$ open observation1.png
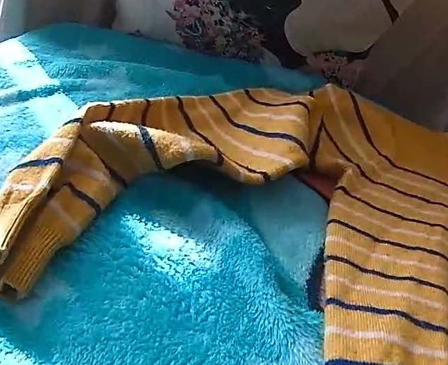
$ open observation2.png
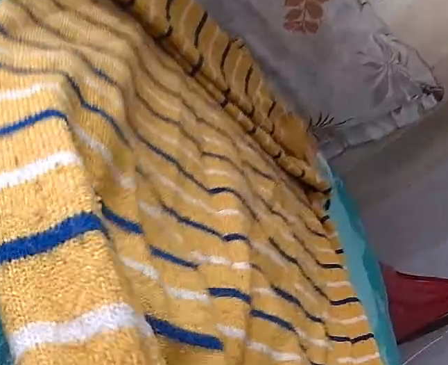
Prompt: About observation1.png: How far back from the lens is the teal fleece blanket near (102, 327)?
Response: 0.196 m

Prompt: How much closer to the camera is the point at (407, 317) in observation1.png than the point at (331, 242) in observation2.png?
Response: 0.256 m

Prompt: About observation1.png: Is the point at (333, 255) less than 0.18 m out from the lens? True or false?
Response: False

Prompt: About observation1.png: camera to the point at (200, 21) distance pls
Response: 0.500 m

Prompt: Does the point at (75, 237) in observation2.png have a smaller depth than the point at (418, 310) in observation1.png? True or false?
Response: True

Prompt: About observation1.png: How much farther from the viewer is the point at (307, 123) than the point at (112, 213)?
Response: 0.077 m

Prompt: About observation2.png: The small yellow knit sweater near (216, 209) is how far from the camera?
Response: 0.248 m

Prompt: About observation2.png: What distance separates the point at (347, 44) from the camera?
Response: 0.603 m

